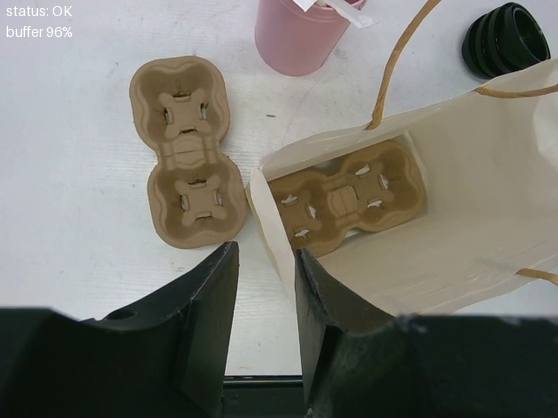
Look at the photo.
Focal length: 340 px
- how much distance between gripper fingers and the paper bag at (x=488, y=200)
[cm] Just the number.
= 26.7
